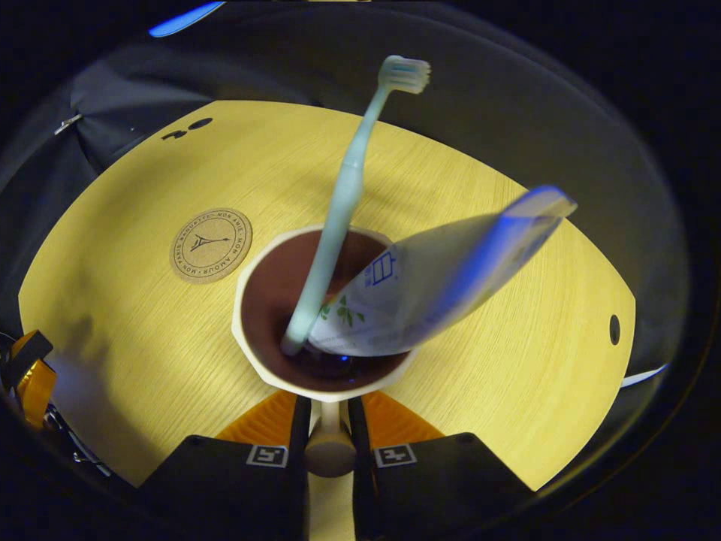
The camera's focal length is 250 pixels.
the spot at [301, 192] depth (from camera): 24.1 centimetres
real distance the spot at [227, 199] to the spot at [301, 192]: 8.5 centimetres
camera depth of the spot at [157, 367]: 14.1 centimetres
